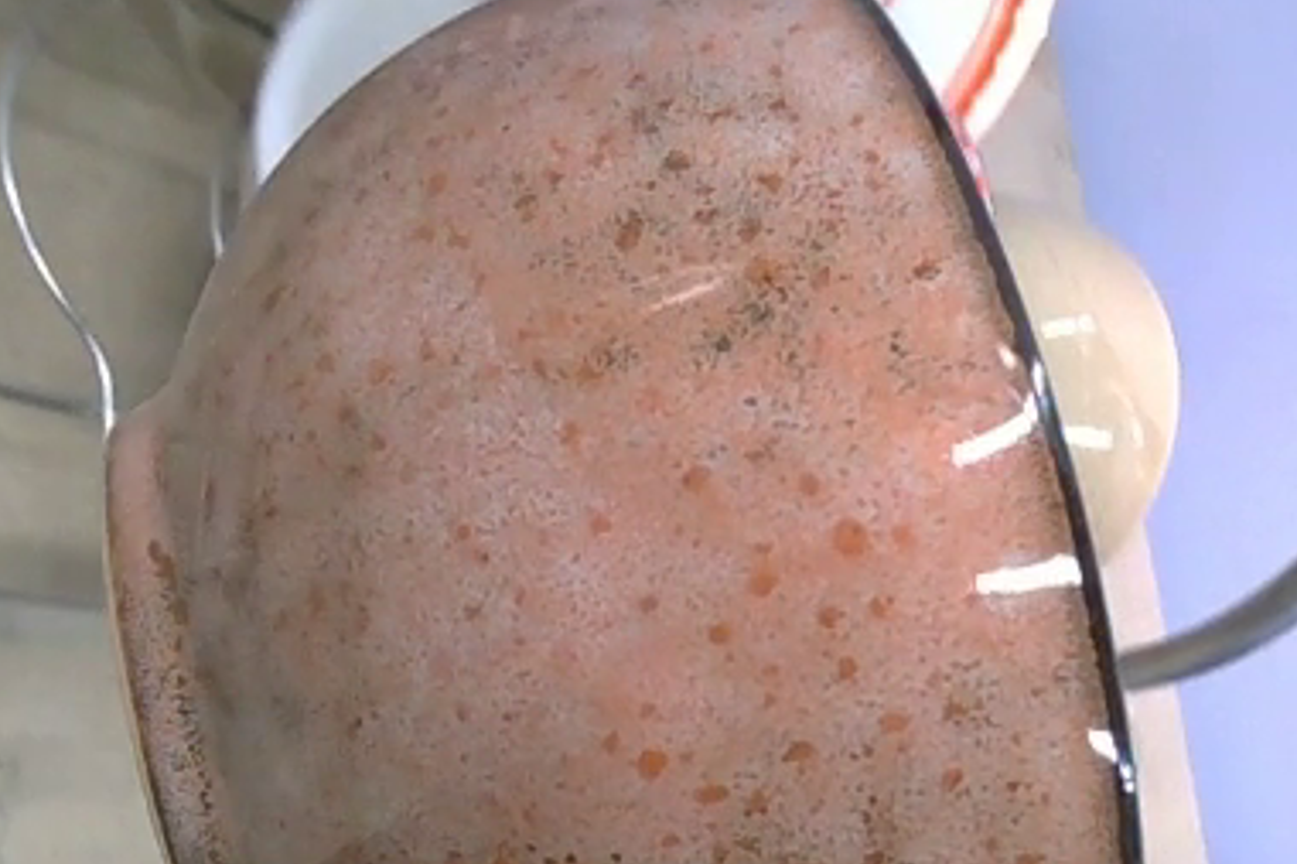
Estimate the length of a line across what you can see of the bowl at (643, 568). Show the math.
Physical size ≈ 6.8 cm
Edge pixels: (133, 714), (1082, 535)
Apparent size = √((1082 - 133)² + (714 - 535)²) = 966 px
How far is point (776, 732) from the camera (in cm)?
9.1
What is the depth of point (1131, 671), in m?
0.40
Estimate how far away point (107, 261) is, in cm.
28.4
